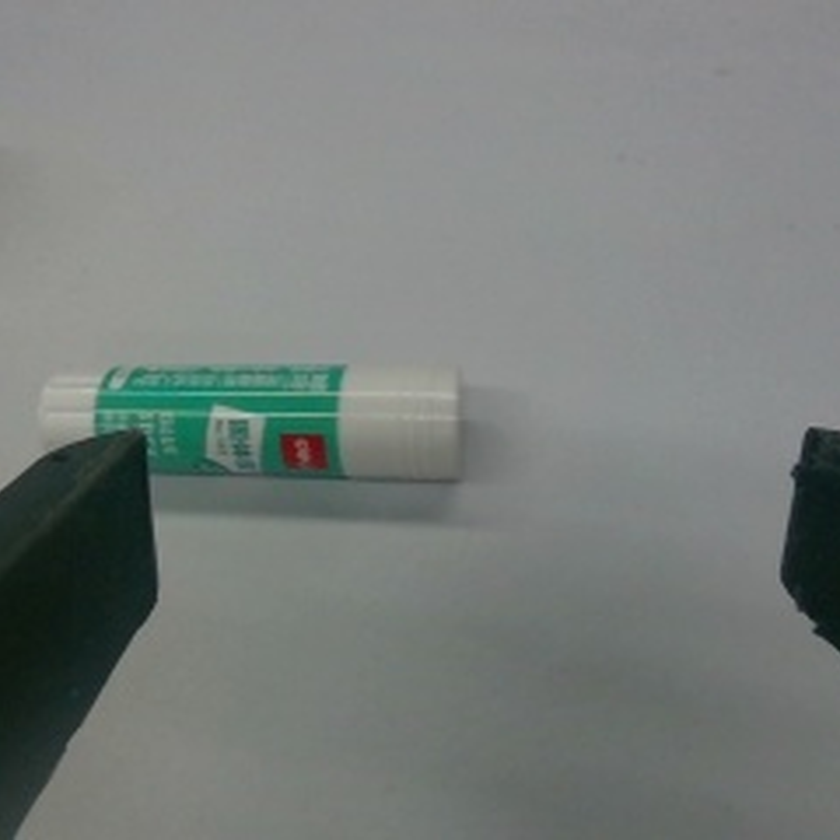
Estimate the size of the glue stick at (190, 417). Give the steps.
Physical size ≈ 9.4 cm
Opposite edges: (39, 414), (459, 425)
Size in the image = sqrt((459 - 39)^2 + (425 - 414)^2) = 420 px
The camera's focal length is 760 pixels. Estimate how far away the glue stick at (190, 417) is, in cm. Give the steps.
Depth = focal length * physical size / size in the image = 760 * 9.4 / 420 = 17.0 cm
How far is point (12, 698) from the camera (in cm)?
6.7
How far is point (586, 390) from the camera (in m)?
0.185
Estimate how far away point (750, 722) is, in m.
0.143
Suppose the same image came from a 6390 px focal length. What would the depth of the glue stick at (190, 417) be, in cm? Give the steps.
Depth = focal length * physical size / size in the image = 6390 * 9.4 / 420 = 143.0 cm
